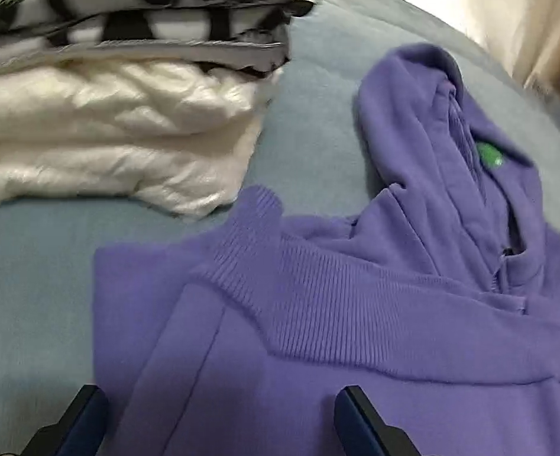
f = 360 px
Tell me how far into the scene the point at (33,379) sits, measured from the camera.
10.0 cm
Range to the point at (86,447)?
7.3 cm
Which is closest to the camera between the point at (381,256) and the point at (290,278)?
the point at (290,278)
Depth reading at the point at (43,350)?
10.8 cm
